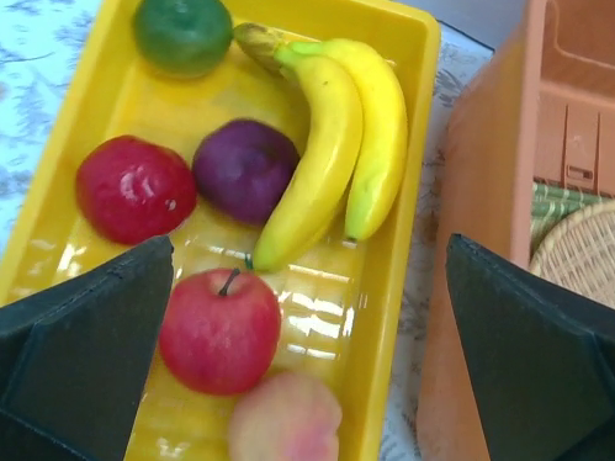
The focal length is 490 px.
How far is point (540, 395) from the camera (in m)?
0.088
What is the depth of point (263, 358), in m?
0.293
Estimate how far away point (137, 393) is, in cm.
12.0
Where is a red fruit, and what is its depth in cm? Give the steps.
Pixel: (133, 183)
Opposite edges: (99, 146), (170, 231)
Span in the image = √((170 − 99)² + (231 − 146)²) = 111 px
Real span ≈ 7.0 cm
Depth = focal length × real span ÷ span in the image = 490 × 7.0 ÷ 111 = 30.9 cm
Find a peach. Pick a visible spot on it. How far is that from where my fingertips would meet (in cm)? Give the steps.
Where the fingertips would meet: at (309, 247), depth ≈ 14.9 cm
Peach: at (284, 423), depth ≈ 27.5 cm
Forward = object depth − fingertip depth = 27.5 − 14.9 = 12.6 cm
Right of the fingertips ≈ -1.5 cm
Down from the fingertips ≈ 11.6 cm
Total distance = √(forward² + right² + down²) = √(12.6² + (-1.5)² + 11.6²) = 17.2 cm
